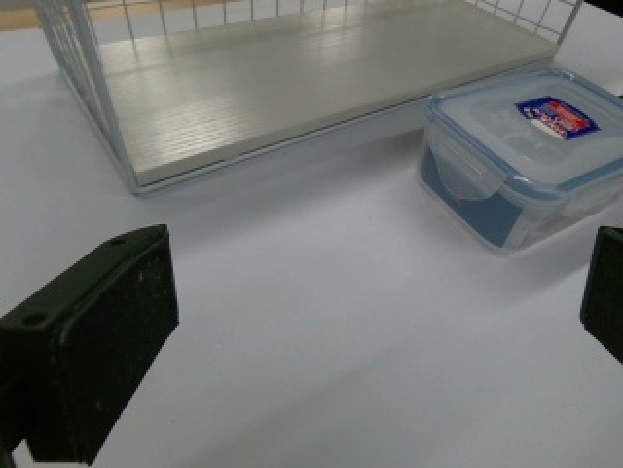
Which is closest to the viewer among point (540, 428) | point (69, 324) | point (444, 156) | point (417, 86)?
point (69, 324)

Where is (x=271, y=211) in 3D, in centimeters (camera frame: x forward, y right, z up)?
(23.6, -2.2, 1.2)

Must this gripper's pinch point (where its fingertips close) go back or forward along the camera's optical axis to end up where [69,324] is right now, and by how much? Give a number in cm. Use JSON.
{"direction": "back", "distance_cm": 5.0}

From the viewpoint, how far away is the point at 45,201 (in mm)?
232

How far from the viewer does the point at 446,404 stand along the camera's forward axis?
6.62 inches

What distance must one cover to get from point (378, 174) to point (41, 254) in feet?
0.61

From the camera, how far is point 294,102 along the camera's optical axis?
0.29m

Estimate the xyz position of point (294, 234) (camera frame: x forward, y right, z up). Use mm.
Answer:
(225, -8, -1)

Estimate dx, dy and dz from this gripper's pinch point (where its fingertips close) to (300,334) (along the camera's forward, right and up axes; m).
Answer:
(0.074, -0.021, -0.037)

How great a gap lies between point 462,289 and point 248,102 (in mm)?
184

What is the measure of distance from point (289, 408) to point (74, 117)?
23.6 centimetres

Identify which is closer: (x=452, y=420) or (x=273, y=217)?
(x=452, y=420)

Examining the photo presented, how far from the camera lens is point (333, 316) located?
0.634 ft

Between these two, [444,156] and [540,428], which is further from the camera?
[444,156]

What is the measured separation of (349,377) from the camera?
17.5cm

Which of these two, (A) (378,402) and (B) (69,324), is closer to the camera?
(B) (69,324)

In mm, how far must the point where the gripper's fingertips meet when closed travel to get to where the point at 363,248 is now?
109

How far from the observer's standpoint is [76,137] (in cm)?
26.9

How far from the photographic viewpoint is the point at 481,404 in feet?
0.55

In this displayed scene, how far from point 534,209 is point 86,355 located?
185mm

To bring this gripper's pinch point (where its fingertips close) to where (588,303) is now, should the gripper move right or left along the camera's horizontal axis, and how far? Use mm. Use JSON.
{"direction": "right", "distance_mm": 44}

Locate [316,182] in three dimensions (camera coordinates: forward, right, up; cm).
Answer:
(25.4, 0.3, 3.1)

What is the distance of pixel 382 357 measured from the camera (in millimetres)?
181

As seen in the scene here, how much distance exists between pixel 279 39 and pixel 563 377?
317 millimetres

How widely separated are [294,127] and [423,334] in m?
0.15

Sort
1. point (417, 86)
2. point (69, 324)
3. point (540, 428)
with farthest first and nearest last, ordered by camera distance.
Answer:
point (417, 86)
point (540, 428)
point (69, 324)

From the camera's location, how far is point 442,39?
376 mm
